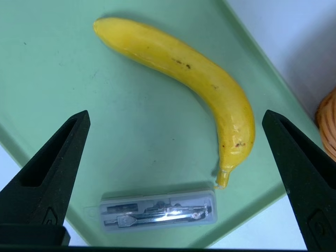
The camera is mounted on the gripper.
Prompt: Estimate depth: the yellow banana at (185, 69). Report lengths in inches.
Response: Approximately 7.8 inches.

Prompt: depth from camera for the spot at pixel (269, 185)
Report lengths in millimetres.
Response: Approximately 254 millimetres.

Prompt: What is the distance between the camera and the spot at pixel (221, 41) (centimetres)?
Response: Approximately 23.4 centimetres.

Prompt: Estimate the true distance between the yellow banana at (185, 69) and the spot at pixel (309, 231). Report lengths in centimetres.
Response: Approximately 14.8 centimetres.

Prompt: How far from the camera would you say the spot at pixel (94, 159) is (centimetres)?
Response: Approximately 24.5 centimetres.

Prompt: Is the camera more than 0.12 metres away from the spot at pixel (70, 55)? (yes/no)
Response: Yes.

